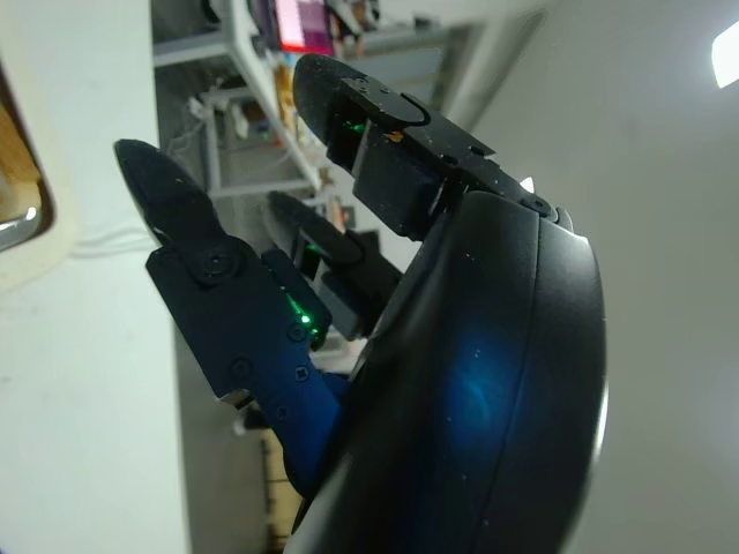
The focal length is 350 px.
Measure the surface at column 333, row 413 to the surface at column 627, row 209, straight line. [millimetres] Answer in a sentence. Measured point to point, the surface at column 333, row 413 and the surface at column 627, row 209 are 2800 mm apart.
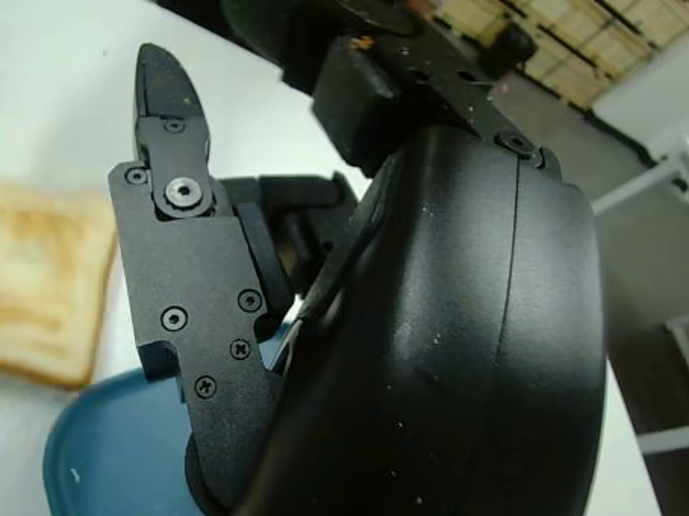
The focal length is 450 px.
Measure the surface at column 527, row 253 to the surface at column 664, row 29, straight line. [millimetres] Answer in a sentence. Measured point to point, the surface at column 527, row 253 and the surface at column 664, row 29 are 4182 mm apart.
